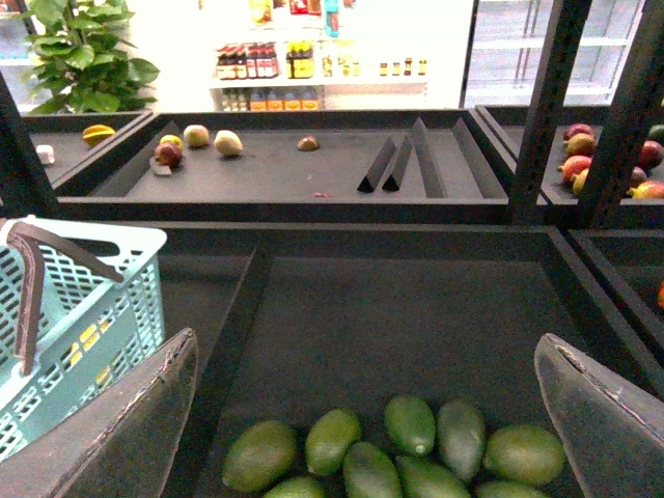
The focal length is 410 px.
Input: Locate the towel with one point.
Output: I can't see the towel here.
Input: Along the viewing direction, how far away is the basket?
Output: 16.4 in
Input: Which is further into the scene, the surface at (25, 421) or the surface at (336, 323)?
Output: the surface at (336, 323)
